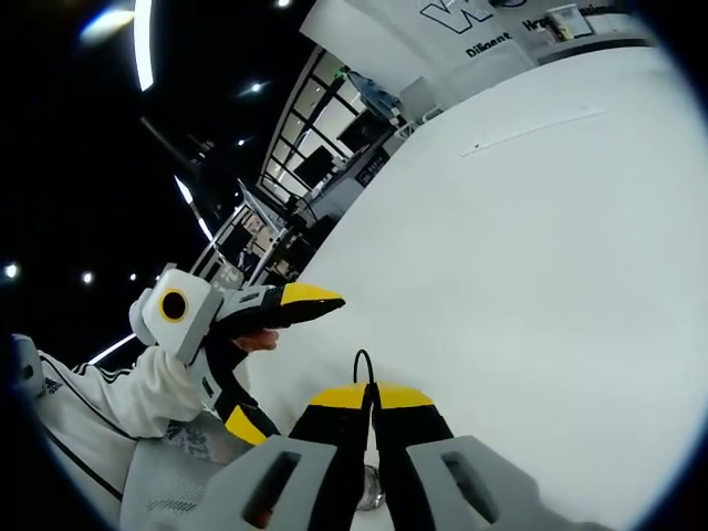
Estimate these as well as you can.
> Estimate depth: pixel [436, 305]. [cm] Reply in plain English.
The range from the camera to pixel [436, 305] is 20.5cm.
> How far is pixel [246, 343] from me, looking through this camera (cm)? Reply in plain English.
The estimated depth of pixel [246, 343] from the camera is 22.0cm.
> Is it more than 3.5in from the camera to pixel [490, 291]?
Yes
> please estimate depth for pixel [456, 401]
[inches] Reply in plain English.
From the viewpoint of this photo, pixel [456, 401] is 5.1in away.
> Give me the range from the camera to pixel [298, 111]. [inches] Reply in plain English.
Seen from the camera, pixel [298, 111] lies at a depth of 134.9in.
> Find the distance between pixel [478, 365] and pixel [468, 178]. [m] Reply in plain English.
Pixel [478, 365] and pixel [468, 178] are 0.273m apart.
